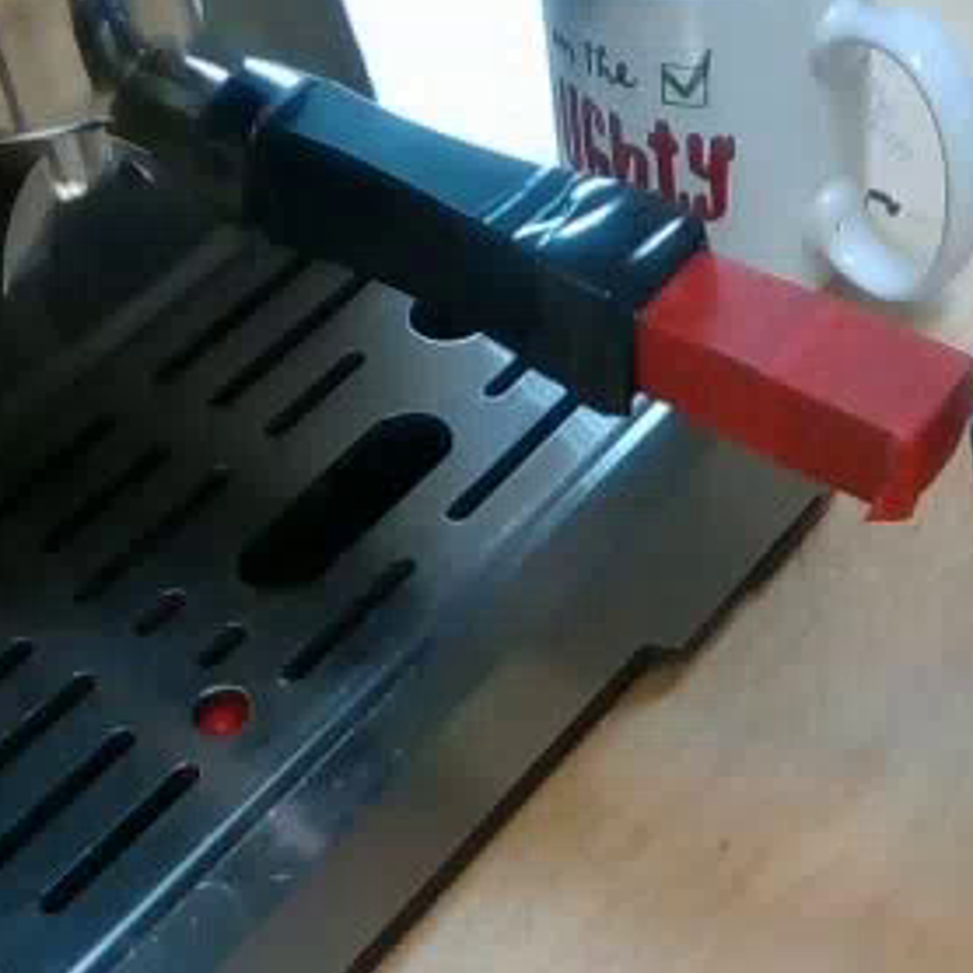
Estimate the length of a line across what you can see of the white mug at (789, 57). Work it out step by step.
Physical size ≈ 9.8 cm
Edge pixels: (551, 57), (964, 57)
Size in the image = 964 − 551 = 413 px
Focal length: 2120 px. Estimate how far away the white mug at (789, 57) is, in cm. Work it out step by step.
Distance from the camera = focal length × physical size / size in the image = 2120 × 9.8 / 413 = 50.3 cm
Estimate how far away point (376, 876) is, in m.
0.388
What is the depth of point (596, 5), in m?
0.481
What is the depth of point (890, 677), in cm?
46.6
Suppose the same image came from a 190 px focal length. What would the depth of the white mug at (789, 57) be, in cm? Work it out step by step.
Distance from the camera = focal length × physical size / size in the image = 190 × 9.8 / 413 = 4.5 cm
